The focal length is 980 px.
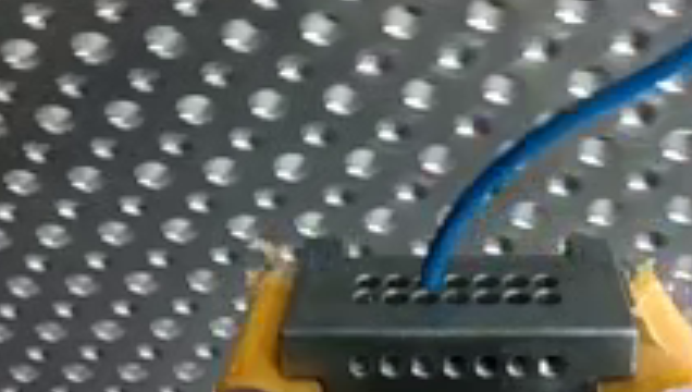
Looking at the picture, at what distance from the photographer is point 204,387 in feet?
1.091

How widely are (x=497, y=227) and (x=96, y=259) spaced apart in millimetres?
125

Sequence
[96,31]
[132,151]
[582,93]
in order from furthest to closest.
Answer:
[132,151]
[96,31]
[582,93]

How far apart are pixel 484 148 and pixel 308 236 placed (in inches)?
2.37

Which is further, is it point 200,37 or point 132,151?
point 132,151

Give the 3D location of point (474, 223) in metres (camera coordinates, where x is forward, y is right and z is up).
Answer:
(0.259, 0.034, -0.007)

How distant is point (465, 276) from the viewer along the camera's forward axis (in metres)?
0.119

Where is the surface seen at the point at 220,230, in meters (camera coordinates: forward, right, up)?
(0.283, -0.035, -0.010)

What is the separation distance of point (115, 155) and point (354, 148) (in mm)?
67

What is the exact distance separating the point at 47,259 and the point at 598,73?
17.7 cm

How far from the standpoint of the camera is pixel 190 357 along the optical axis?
324 millimetres

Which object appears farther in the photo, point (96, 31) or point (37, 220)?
point (37, 220)

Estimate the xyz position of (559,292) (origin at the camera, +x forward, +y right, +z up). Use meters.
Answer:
(0.115, 0.025, -0.011)

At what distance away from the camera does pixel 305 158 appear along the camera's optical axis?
0.259 meters

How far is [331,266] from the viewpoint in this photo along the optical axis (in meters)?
0.123

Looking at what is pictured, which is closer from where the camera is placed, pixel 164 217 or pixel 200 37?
pixel 200 37

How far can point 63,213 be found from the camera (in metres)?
0.293

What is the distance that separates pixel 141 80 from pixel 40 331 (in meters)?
0.117

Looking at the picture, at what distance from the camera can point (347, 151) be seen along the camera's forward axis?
9.99 inches

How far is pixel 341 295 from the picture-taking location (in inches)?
4.63

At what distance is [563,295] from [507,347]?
1.0cm

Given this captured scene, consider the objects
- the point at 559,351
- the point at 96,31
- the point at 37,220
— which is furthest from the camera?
the point at 37,220

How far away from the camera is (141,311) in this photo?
313mm
